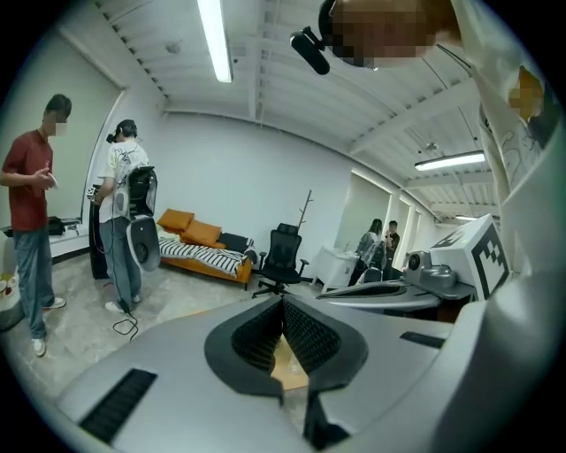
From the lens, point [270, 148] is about 228 cm away.
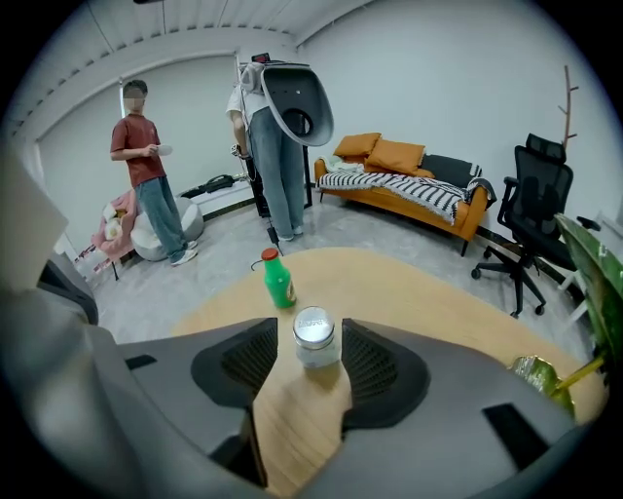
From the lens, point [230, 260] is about 113 cm away.
